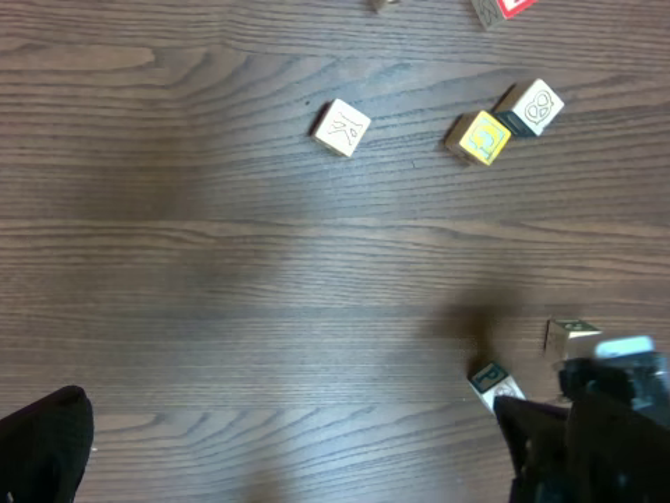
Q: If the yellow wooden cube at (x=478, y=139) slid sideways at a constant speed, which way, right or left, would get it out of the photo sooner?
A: right
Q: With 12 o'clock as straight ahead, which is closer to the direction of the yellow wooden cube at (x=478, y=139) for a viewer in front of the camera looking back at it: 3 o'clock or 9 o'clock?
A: 9 o'clock
